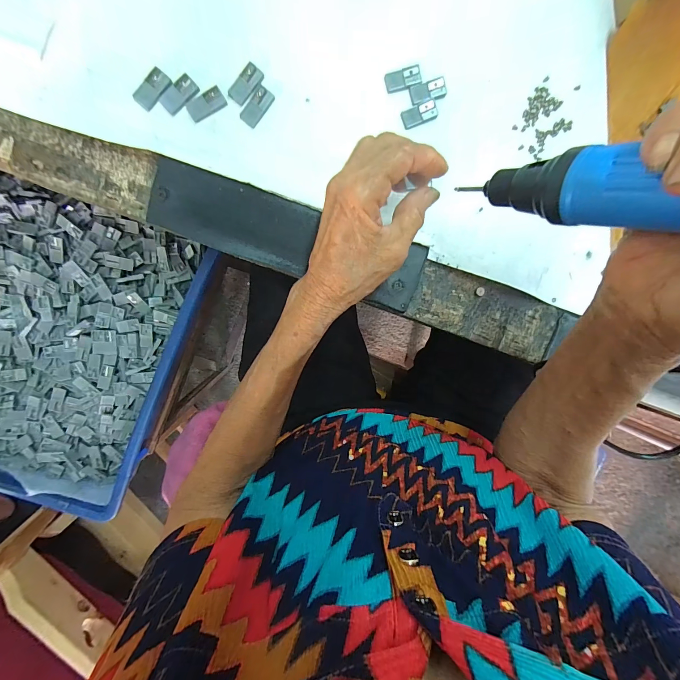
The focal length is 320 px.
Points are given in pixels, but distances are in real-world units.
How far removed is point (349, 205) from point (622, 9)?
0.989 ft

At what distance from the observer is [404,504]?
0.235 meters

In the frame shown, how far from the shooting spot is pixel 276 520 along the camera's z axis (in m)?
0.230

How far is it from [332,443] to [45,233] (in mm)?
385

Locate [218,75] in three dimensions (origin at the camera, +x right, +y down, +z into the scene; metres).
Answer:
(-0.090, -0.196, 0.234)

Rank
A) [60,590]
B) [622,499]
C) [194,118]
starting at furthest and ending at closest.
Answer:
1. [622,499]
2. [60,590]
3. [194,118]

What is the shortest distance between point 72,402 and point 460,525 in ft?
1.442

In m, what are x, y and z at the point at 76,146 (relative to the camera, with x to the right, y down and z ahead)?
(-0.194, -0.142, 0.232)

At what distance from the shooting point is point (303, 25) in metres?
0.239

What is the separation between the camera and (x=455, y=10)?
0.775 feet

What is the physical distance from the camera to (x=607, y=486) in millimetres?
1128

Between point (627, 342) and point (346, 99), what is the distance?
25.0cm

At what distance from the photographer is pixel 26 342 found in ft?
1.200

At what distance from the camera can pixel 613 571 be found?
0.170m

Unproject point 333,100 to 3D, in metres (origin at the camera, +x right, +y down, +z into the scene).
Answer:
(-0.005, -0.187, 0.246)

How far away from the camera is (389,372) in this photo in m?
0.523

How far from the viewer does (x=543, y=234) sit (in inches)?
10.61

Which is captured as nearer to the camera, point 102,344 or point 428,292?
point 428,292

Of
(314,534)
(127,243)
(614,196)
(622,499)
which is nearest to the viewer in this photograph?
(614,196)

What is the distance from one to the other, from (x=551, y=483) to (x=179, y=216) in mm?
343

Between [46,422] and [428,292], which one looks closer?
[428,292]

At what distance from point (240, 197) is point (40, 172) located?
14.6 cm

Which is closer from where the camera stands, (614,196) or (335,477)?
(614,196)
